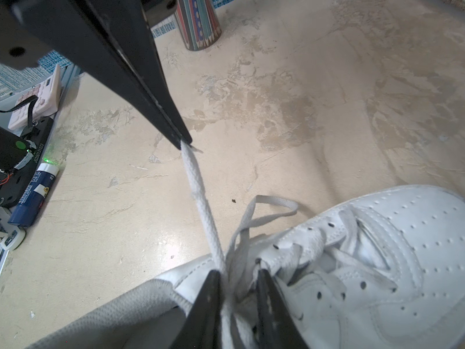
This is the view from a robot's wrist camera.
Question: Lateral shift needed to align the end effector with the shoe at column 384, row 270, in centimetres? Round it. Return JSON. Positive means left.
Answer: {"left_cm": -8}

